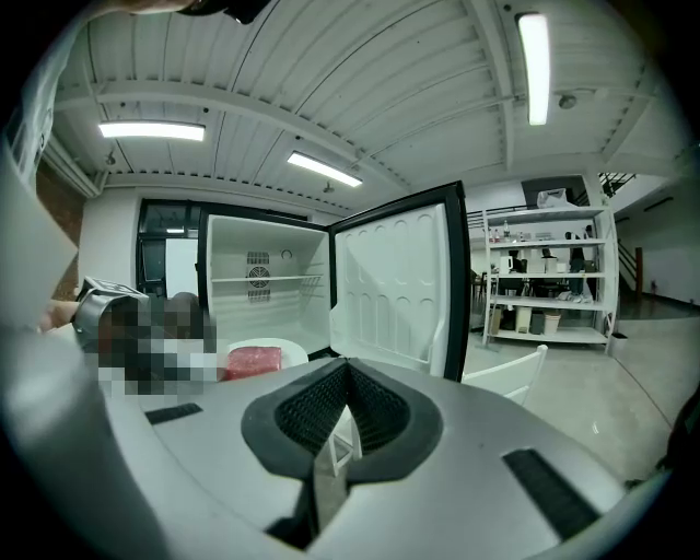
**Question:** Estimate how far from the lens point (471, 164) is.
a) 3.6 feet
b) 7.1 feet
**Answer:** b

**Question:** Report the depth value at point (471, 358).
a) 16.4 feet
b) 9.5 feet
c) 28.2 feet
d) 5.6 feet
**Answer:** d

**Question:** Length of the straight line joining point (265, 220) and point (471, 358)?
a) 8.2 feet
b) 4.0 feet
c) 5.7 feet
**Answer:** a

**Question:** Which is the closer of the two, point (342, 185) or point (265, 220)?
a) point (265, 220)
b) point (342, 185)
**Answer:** a

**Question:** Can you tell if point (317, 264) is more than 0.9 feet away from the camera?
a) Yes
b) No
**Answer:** a

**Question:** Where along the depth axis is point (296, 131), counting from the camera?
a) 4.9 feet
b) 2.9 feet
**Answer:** a

